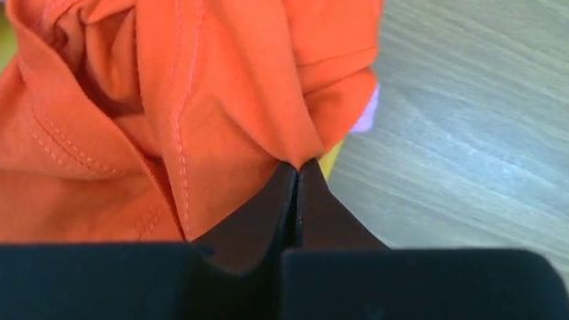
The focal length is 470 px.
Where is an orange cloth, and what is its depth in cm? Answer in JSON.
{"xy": [198, 52], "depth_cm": 14.9}
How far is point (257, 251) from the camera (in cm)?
7.5
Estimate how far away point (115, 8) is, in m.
0.17
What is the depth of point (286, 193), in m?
0.11
